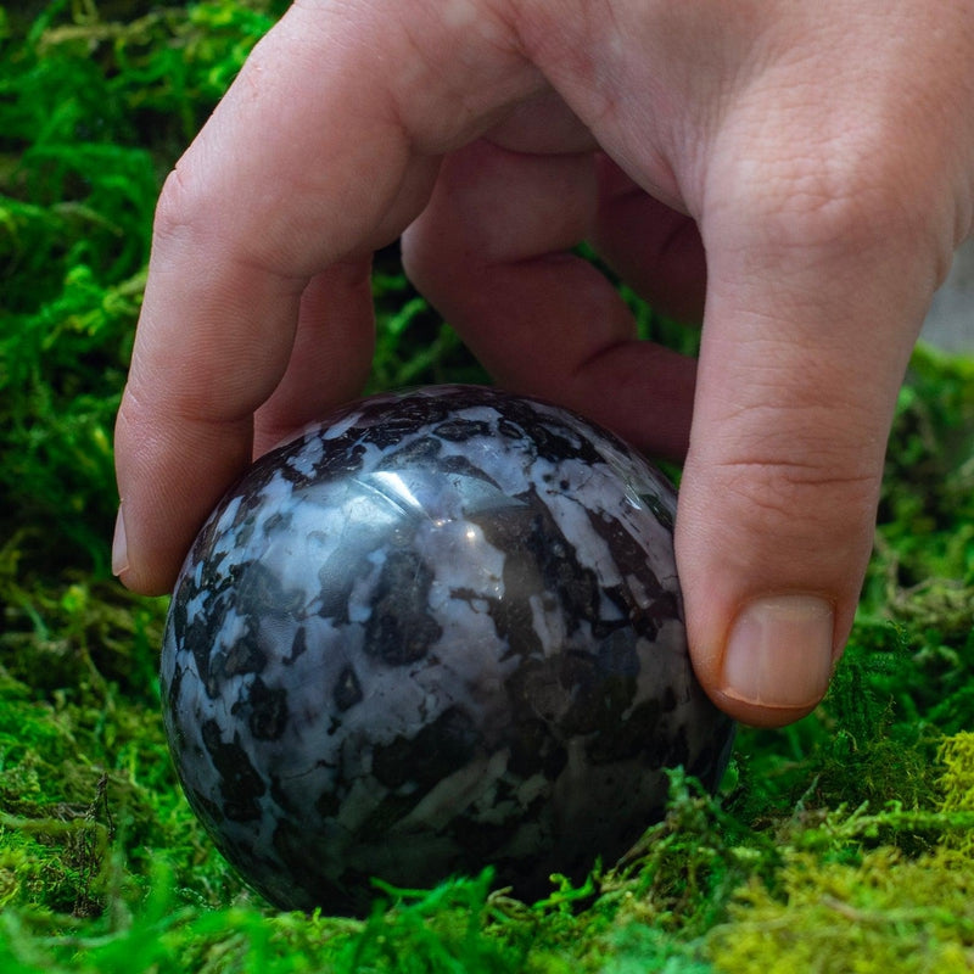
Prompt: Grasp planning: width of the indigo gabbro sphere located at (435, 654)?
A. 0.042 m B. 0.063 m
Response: B. 0.063 m

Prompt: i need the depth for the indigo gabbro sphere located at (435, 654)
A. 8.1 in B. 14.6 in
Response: A. 8.1 in

